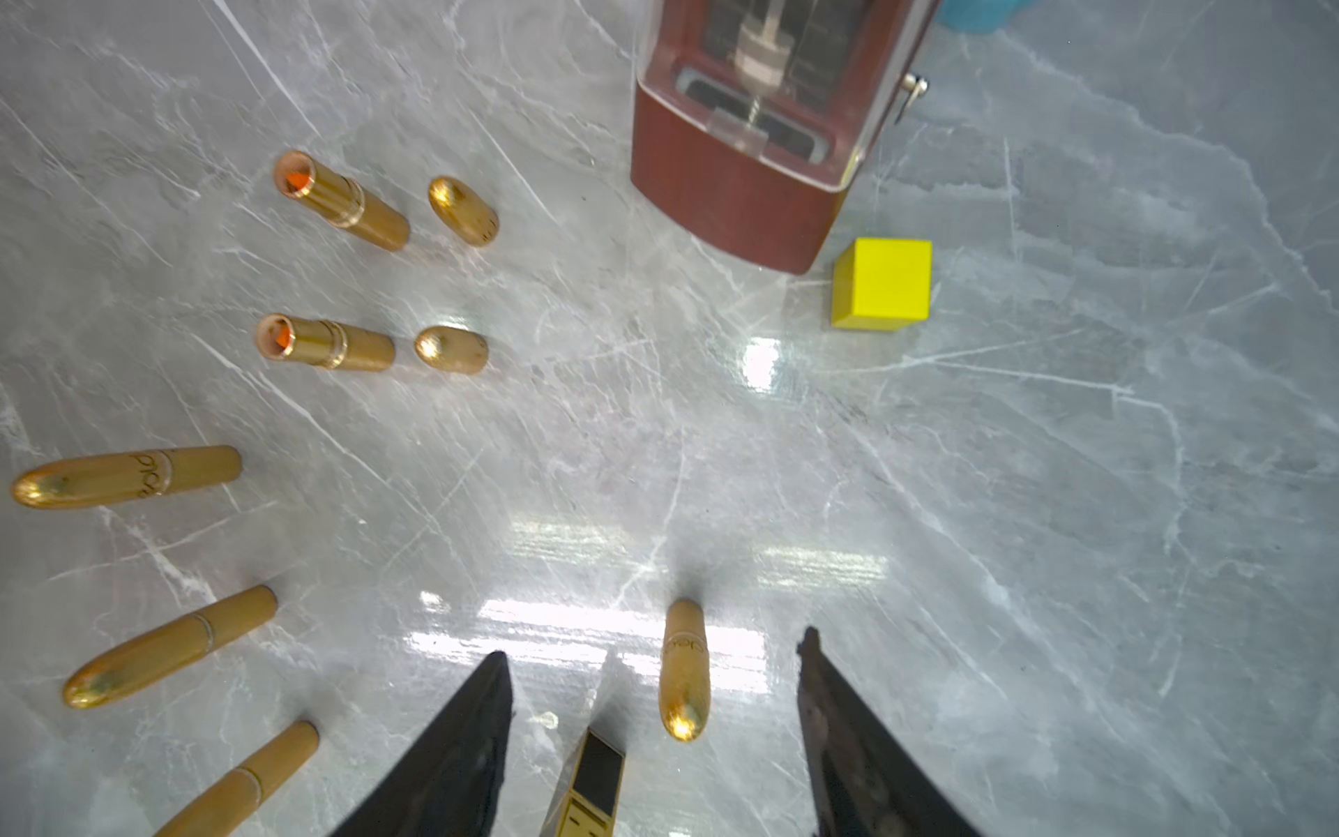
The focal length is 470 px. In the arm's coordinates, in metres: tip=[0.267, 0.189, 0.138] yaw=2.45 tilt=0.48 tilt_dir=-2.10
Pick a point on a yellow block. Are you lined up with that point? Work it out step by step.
Yellow block: pixel (881, 274)
Going straight down, the gripper lands at: (680, 526)
Error right in the image ≈ 0.080 m
Error up in the image ≈ 0.101 m
Image right, in the arm's axes = (cos(yaw), sin(yaw)) = (cos(2.45), sin(2.45)) = (-0.770, 0.638)
Image up, in the arm's axes = (-sin(yaw), cos(yaw)) = (-0.638, -0.770)
Move = error right × image right + error up × image up = 0.080 × (-0.770, 0.638) + 0.101 × (-0.638, -0.770) = (-0.126, -0.027) m
Goal = tip + move = (0.267, 0.189) + (-0.126, -0.027) = (0.141, 0.162) m
Length of the move = √((-0.126)² + (-0.027)²) = 0.129 m
Lined up (within 0.02 m)? 0.129 ≥ 0.02, so no
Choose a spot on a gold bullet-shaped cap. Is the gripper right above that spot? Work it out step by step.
Gold bullet-shaped cap: pixel (685, 672)
Going straight down, the gripper lands at: (680, 526)
Error right in the image ≈ 0.004 m
Error up in the image ≈ -0.036 m
Image right, in the arm's axes = (cos(yaw), sin(yaw)) = (cos(2.45), sin(2.45)) = (-0.770, 0.638)
Image up, in the arm's axes = (-sin(yaw), cos(yaw)) = (-0.638, -0.770)
Move = error right × image right + error up × image up = 0.004 × (-0.770, 0.638) + (-0.036) × (-0.638, -0.770) = (0.020, 0.030) m
Goal = tip + move = (0.267, 0.189) + (0.020, 0.030) = (0.287, 0.219) m
Length of the move = √(0.020² + 0.030²) = 0.036 m
Lined up (within 0.02 m)? 0.036 ≥ 0.02, so no
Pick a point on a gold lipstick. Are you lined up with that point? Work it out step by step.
Gold lipstick: pixel (160, 652)
Going straight down, the gripper lands at: (680, 526)
Error right in the image ≈ -0.204 m
Error up in the image ≈ -0.039 m
Image right, in the arm's axes = (cos(yaw), sin(yaw)) = (cos(2.45), sin(2.45)) = (-0.770, 0.638)
Image up, in the arm's axes = (-sin(yaw), cos(yaw)) = (-0.638, -0.770)
Move = error right × image right + error up × image up = -0.204 × (-0.770, 0.638) + (-0.039) × (-0.638, -0.770) = (0.182, -0.100) m
Goal = tip + move = (0.267, 0.189) + (0.182, -0.100) = (0.449, 0.089) m
Length of the move = √(0.182² + (-0.100)²) = 0.208 m
Lined up (within 0.02 m)? 0.208 ≥ 0.02, so no
